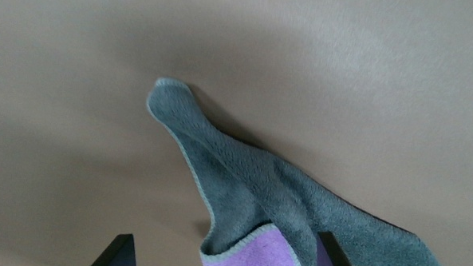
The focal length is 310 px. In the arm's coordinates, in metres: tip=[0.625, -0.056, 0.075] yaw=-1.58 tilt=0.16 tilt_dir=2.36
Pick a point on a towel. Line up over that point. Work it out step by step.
Towel: at (270, 210)
Where the gripper would land: (241, 187)
Error right in the picture ~ 0.021 m
Error up in the picture ~ -0.015 m
Picture right, in the arm's axes = (cos(yaw), sin(yaw)) = (cos(-1.58), sin(-1.58)) = (-0.009, -1.000)
Picture up, in the arm's axes = (-sin(yaw), cos(yaw)) = (1.000, -0.009)
Move = error right * picture right + error up * picture up = 0.021 * (-0.009, -1.000) + (-0.015) * (1.000, -0.009) = (-0.015, -0.021) m
Goal = tip + move = (0.625, -0.056) + (-0.015, -0.021) = (0.610, -0.077) m
Distance to move = sqrt((-0.015)**2 + (-0.021)**2) = 0.026 m
Lined up to begin with (within 0.02 m)? 0.026 >= 0.02, so no
